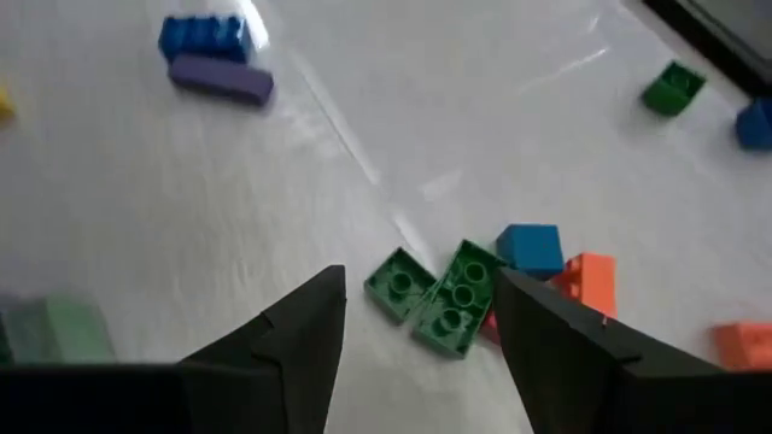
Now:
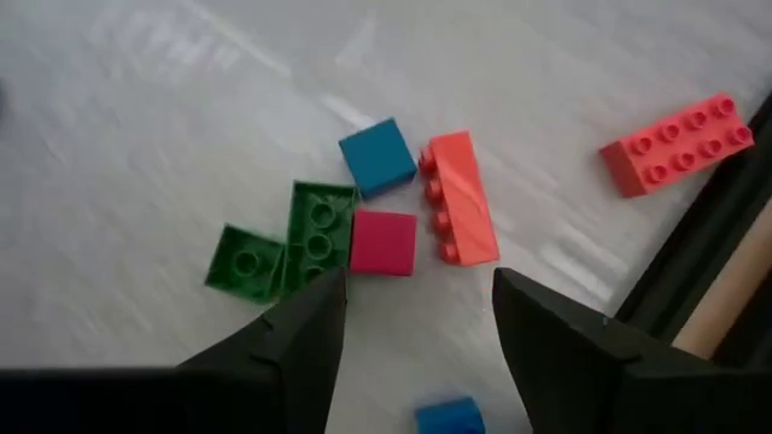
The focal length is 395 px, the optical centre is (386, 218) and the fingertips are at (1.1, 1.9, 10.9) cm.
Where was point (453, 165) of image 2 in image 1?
[595, 279]
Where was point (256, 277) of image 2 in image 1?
[406, 297]
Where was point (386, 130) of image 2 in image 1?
[548, 232]
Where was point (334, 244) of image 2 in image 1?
[476, 300]
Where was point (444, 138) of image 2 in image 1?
[593, 256]
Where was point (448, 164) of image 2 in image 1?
[591, 276]
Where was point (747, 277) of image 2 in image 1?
out of view
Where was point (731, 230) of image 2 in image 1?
out of view
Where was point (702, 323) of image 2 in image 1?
out of view
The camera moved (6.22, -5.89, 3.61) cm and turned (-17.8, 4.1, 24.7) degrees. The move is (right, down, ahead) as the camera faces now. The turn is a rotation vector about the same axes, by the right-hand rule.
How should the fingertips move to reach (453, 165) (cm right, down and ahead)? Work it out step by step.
In image 1: (595, 279)
Lens distortion: small
Corrected for the turn = (595, 279) rotated by (17.8, -4.1, -24.7) degrees = (547, 71)
Parallax in x = 547 - 453 = 94 px
Pixels from centre = 547 - 386 = 161 px
Depth = (focal length × move right - pixels from centre × move ahead) / parallax = (395 × 6.22 - 161 × 3.61) / 94 = (2456.9 - 581.21) / 94 = 1875.69 / 94 = 20.0 cm
Right of the camera = (x - centre x) × depth / focal length = (453 - 386) × 20.0 / 395 = 3.4 cm
Down from the camera = (y - centre y) × depth / focal length = (165 - 218) × 20.0 / 395 = -2.7 cm
From the fingertips = (right, down, depth) - fingertips = (3.4, -2.7, 20.0) - (1.1, 1.9, 10.9) = (2.3, -4.6, 9.1) cm
Between the fingers? no
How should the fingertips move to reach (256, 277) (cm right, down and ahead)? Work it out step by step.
In image 1: (406, 297)
Lens distortion: small
Corrected for the turn = (406, 297) rotated by (17.8, -4.1, -24.7) degrees = (383, 167)
Parallax in x = 383 - 256 = 127 px
Pixels from centre = 383 - 386 = -3 px
Depth = (focal length × move right - pixels from centre × move ahead) / parallax = (395 × 6.22 - (-3) × 3.61) / 127 = (2456.9 - (-10.83)) / 127 = 2467.73 / 127 = 19.4 cm
Right of the camera = (x - centre x) × depth / focal length = (256 - 386) × 19.4 / 395 = -6.4 cm
Down from the camera = (y - centre y) × depth / focal length = (277 - 218) × 19.4 / 395 = 2.9 cm
From the fingertips = (right, down, depth) - fingertips = (-6.4, 2.9, 19.4) - (1.1, 1.9, 10.9) = (-7.5, 1.0, 8.5) cm
Between the fingers? no
